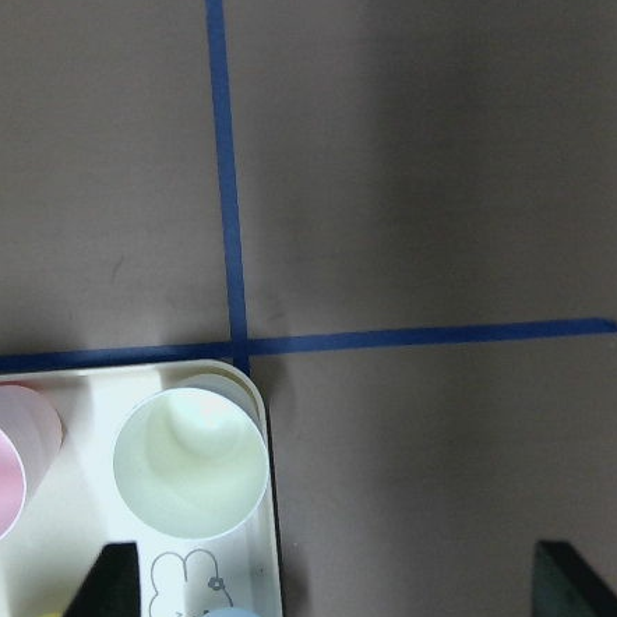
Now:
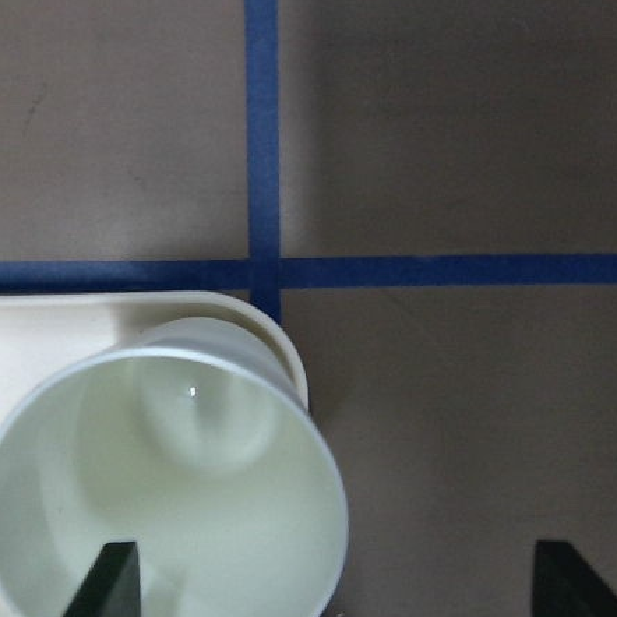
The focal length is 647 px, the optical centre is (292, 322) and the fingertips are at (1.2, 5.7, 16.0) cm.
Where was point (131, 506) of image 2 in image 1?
[174, 474]
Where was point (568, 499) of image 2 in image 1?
[420, 467]
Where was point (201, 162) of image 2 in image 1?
[203, 291]
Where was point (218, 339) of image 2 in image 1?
[214, 385]
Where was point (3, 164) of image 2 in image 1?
[101, 298]
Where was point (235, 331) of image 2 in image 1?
[224, 380]
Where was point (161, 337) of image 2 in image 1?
[185, 385]
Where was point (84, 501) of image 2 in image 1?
[151, 470]
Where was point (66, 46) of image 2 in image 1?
[131, 236]
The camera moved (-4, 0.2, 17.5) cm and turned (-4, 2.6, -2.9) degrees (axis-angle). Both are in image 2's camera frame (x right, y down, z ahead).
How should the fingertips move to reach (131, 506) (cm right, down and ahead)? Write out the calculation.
Same point in image 1: (174, 474)
Lens distortion: small
Without the rotation = (174, 474) rotated by (4, -2.6, 2.9) degrees = (139, 421)
Disparity in y = 421 - 506 = -85 px
Pixels from centre = 421 - 322 = 99 px
Depth = (focal length × move down - pixels from centre × move ahead) / disparity = (647 × 0.2 - 99 × 17.5) / (-85) = (129.4 - 1732.5) / (-85) = -1603.1 / (-85) = 18.9 cm
Right of the camera = (x - centre x) × depth / focal length = (131 - 292) × 18.9 / 647 = -4.7 cm
Down from the camera = (y - centre y) × depth / focal length = (506 - 322) × 18.9 / 647 = 5.4 cm
From the fingertips = (right, down, depth) - fingertips = (-4.7, 5.4, 18.9) - (1.2, 5.7, 16.0) = (-5.9, -0.3, 2.9) cm
Between the fingers? no
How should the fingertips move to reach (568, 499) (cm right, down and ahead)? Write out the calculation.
Same point in image 1: (420, 467)
Lens distortion: small
Without the rotation = (420, 467) rotated by (4, -2.6, 2.9) degrees = (382, 425)
Disparity in x = 382 - 568 = -186 px
Pixels from centre = 382 - 292 = 90 px
Depth = (focal length × move right - pixels from centre × move ahead) / disparity = (647 × (-4) - 90 × 17.5) / (-186) = (-2588 - 1575) / (-186) = -4163 / (-186) = 22.4 cm
Right of the camera = (x - centre x) × depth / focal length = (568 - 292) × 22.4 / 647 = 9.6 cm
Down from the camera = (y - centre y) × depth / focal length = (499 - 322) × 22.4 / 647 = 6.1 cm
From the fingertips = (right, down, depth) - fingertips = (9.6, 6.1, 22.4) - (1.2, 5.7, 16.0) = (8.4, 0.4, 6.4) cm
Between the fingers? no
